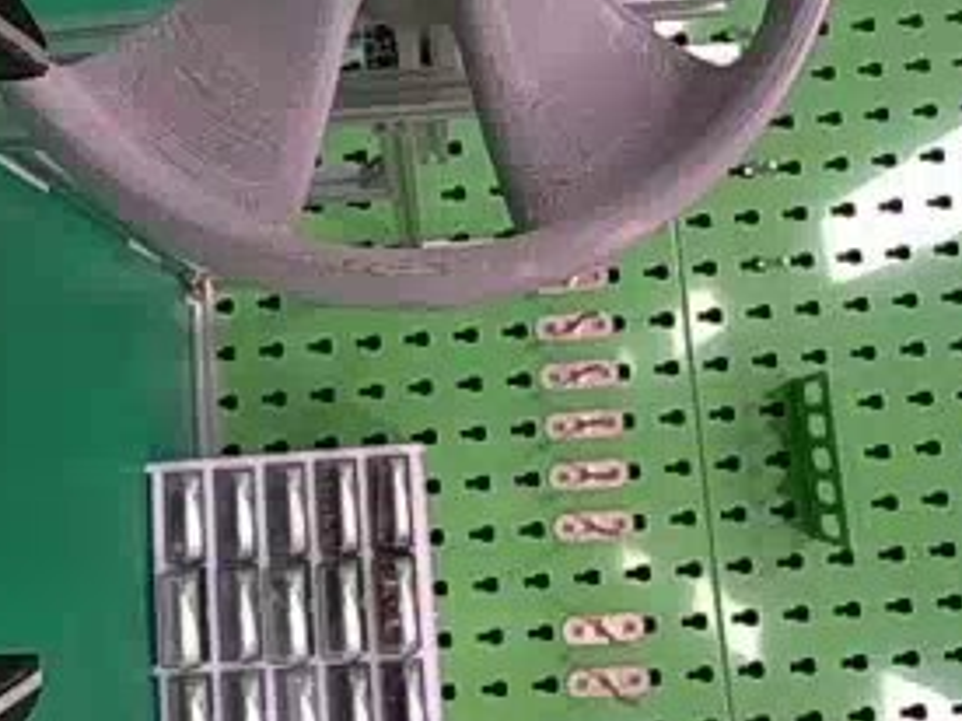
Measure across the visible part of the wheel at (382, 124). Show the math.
Physical size: about 21.9 cm
Edges: (29, 124), (764, 124)
Size in the image = 764 - 29 = 735 px
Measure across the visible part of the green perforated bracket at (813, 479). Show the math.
Physical size: about 15.6 cm
Edges: (799, 378), (822, 541)
Size in the image = sqrt((822 - 799)^2 + (541 - 378)^2) = 165 px
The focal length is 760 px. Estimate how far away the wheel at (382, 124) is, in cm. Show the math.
Depth = focal length * physical size / size in the image = 760 * 21.9 / 735 = 22.6 cm
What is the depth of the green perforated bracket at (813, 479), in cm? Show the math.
Depth = focal length * physical size / size in the image = 760 * 15.6 / 165 = 71.9 cm
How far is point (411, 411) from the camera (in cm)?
76.6
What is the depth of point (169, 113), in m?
0.237
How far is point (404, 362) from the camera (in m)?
0.772
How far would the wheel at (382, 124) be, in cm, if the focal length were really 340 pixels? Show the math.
Depth = focal length * physical size / size in the image = 340 * 21.9 / 735 = 10.1 cm
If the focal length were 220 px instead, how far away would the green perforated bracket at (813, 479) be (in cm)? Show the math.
Depth = focal length * physical size / size in the image = 220 * 15.6 / 165 = 20.8 cm
